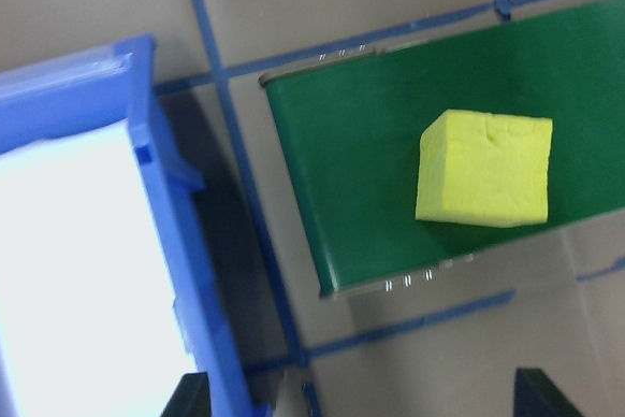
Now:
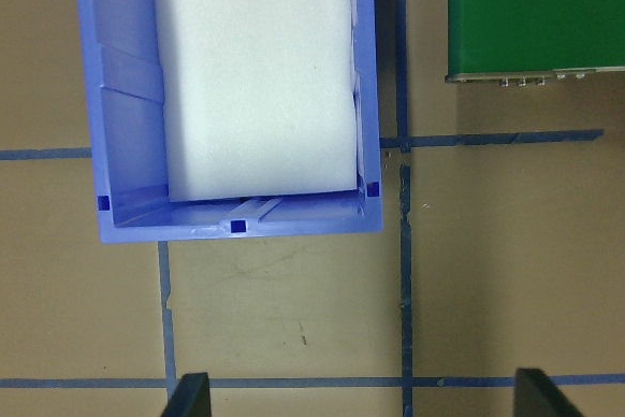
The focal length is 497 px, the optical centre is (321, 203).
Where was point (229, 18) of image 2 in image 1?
[53, 272]
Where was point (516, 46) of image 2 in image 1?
[387, 246]
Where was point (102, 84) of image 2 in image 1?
out of view
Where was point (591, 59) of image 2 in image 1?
[474, 242]
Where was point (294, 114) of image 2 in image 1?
[155, 367]
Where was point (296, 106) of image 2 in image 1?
[156, 357]
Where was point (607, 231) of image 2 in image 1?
hidden
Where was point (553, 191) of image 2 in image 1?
[481, 370]
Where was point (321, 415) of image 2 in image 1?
out of view
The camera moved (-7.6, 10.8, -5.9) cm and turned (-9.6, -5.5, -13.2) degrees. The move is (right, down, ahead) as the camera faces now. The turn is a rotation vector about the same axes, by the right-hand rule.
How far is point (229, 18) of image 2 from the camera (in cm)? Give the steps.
Match in image 1: (53, 272)
Lens distortion: small
With the camera's turn undone = (53, 272) rotated by (9.6, 5.5, 13.2) degrees = (112, 133)
Disparity in x = 112 - 229 = -117 px
Pixels from centre = 112 - 321 = -209 px
Depth = (focal length * move right - pixels from centre * move ahead) / disparity = (497 * (-7.6) - (-209) * (-5.9)) / (-117) = (-3777.2 - 1233.1) / (-117) = -5010.3 / (-117) = 42.8 cm
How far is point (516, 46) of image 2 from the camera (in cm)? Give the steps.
Match in image 1: (387, 246)
Lens distortion: small
With the camera's turn undone = (387, 246) rotated by (9.6, 5.5, 13.2) degrees = (434, 183)
Disparity in y = 183 - 46 = 137 px
Pixels from centre = 183 - 203 = -20 px
Depth = (focal length * move down - pixels from centre * move ahead) / disparity = (497 * 10.8 - (-20) * (-5.9)) / 137 = (5367.6 - 118) / 137 = 5249.6 / 137 = 38.3 cm
